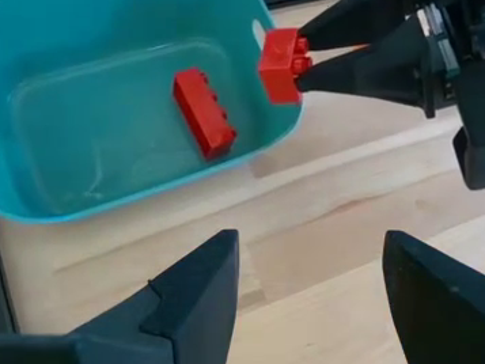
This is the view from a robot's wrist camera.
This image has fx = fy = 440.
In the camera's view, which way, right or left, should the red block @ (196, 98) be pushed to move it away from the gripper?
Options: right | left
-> left
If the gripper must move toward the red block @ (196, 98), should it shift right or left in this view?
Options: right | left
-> left
